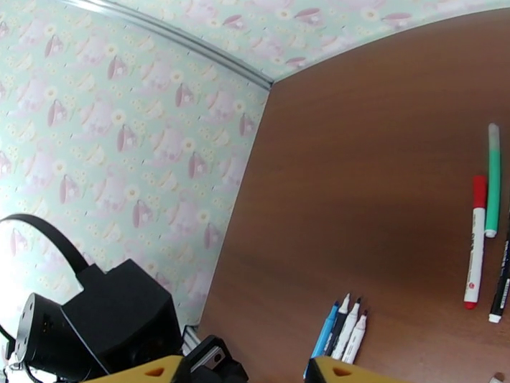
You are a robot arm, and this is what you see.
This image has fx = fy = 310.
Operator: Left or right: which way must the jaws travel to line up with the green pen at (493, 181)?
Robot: Right.
